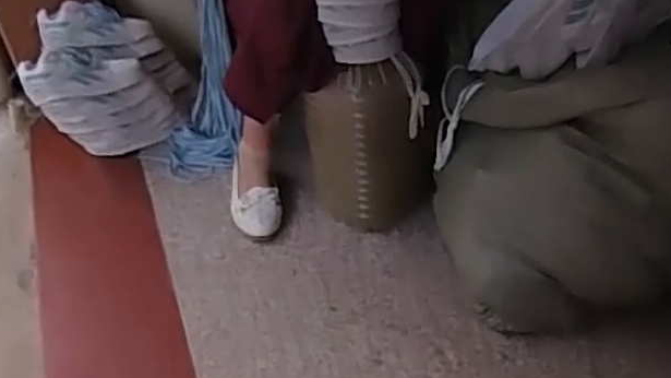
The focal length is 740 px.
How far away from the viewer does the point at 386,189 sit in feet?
4.374

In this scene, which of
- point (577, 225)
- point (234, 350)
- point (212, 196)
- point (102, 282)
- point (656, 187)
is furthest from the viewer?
point (212, 196)

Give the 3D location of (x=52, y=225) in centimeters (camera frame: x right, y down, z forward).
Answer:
(-51.0, 7.2, 144.6)

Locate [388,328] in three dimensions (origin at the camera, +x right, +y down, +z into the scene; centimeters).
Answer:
(8.9, 22.7, 119.1)

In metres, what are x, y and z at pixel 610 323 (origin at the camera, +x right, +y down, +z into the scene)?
(0.427, 0.208, 1.091)

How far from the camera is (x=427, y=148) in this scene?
1.284 meters

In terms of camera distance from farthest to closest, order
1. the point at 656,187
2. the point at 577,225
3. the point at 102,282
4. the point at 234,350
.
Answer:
1. the point at 102,282
2. the point at 234,350
3. the point at 577,225
4. the point at 656,187

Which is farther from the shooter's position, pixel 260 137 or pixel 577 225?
pixel 260 137

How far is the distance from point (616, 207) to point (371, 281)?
17.53 inches

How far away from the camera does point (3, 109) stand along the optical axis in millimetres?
1781

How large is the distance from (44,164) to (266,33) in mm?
622

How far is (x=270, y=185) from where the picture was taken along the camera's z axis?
1.422 meters

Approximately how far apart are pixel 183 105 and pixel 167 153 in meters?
0.191

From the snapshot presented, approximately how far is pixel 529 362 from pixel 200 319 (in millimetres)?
538

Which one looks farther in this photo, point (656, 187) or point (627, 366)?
point (627, 366)

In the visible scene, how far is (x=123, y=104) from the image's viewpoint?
161.7 cm

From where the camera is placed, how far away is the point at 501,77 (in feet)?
3.890

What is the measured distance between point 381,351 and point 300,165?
46.9 cm

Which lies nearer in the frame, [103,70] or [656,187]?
[656,187]

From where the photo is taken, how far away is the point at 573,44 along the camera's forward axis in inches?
42.86

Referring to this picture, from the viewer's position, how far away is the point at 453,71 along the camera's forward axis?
4.250 ft

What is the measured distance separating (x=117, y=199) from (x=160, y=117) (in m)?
0.213

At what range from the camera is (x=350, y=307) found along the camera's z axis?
1.238m
